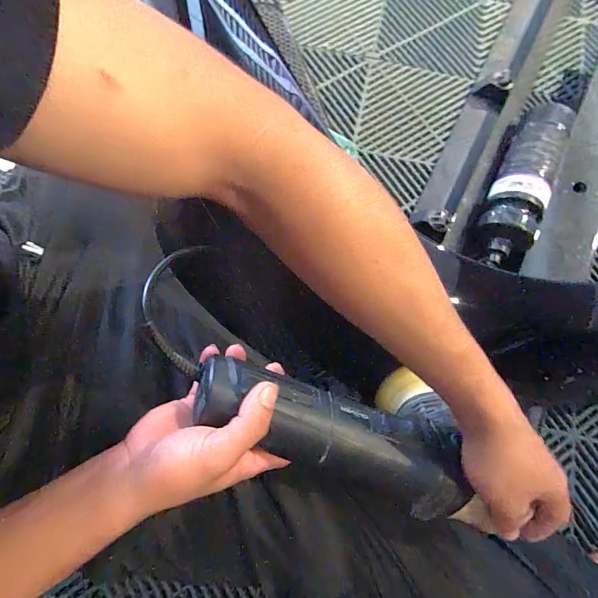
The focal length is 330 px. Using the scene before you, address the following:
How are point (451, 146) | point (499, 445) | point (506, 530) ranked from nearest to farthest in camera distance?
point (499, 445) < point (506, 530) < point (451, 146)

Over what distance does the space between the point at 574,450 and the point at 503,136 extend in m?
0.48

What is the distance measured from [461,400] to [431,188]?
41.1 cm

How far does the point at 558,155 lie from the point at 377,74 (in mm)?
326

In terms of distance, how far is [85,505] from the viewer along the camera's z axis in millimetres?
212

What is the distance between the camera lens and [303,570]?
43.6 cm

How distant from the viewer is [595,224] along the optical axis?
1.654ft

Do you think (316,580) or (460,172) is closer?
(316,580)

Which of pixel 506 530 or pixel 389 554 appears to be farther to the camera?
pixel 389 554

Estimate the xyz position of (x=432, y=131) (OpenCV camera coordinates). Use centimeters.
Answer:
(22.9, -28.8, 57.0)

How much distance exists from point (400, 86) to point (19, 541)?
748 mm

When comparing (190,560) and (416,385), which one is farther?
(190,560)

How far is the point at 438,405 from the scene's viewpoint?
12.81 inches

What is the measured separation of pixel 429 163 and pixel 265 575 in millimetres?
656

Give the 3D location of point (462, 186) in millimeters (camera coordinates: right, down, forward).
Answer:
(261, -180, 529)

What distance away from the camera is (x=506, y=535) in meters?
0.27

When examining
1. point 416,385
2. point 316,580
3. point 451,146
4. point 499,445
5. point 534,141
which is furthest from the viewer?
point 451,146

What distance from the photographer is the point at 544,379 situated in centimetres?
48.3

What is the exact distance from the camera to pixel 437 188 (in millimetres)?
538

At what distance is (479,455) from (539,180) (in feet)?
1.35

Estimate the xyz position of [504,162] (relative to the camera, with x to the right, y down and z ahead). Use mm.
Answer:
(308, -205, 498)

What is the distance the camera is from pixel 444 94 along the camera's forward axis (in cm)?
58.2

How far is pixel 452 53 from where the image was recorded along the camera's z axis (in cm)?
60.0
